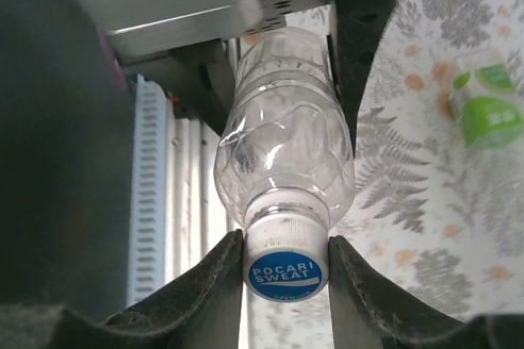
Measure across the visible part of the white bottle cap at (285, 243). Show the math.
Actual span ≈ 3.8 cm
Edges: (284, 300), (287, 190)
Span in pixels = √((287 − 284)² + (300 − 190)²) = 110 px
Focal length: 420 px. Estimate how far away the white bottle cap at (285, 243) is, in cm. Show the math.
Depth = focal length × actual span / span in pixels = 420 × 3.8 / 110 = 14.5 cm
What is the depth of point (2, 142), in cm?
52.9
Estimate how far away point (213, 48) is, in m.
0.198
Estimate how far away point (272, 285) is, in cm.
13.9
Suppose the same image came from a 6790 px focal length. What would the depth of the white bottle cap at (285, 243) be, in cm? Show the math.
Depth = focal length × actual span / span in pixels = 6790 × 3.8 / 110 = 234.6 cm
